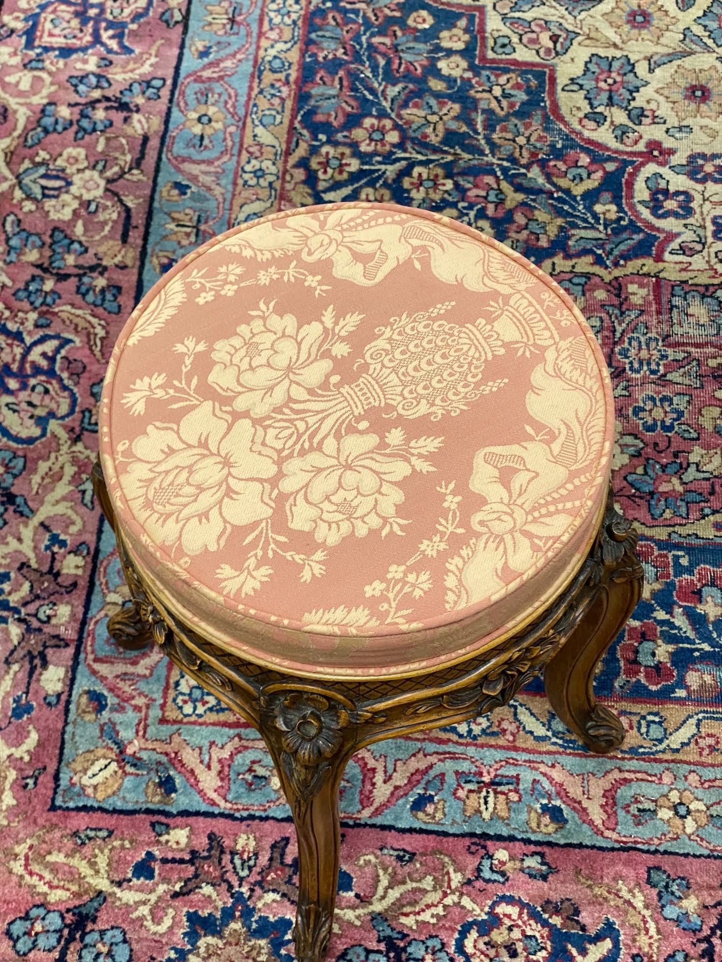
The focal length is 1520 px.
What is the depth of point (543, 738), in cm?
154.6
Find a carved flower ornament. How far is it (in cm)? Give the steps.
Position in the image: (310, 726)
Opposite edges: (286, 698), (333, 752)
Apparent size = √((333 − 286)² + (752 − 698)²) = 72 px
Real size ≈ 5.6 cm
Depth = focal length × real size ÷ apparent size = 1520 × 5.6 ÷ 72 = 118.2 cm
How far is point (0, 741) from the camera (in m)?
1.552
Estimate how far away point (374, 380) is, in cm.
124.9
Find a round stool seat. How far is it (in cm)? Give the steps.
Position in the image: (358, 441)
Opposite edges: (104, 434), (608, 445)
Apparent size = √((608 − 104)² + (445 − 434)²) = 504 px
Real size ≈ 40.5 cm
Depth = focal length × real size ÷ apparent size = 1520 × 40.5 ÷ 504 = 122.1 cm
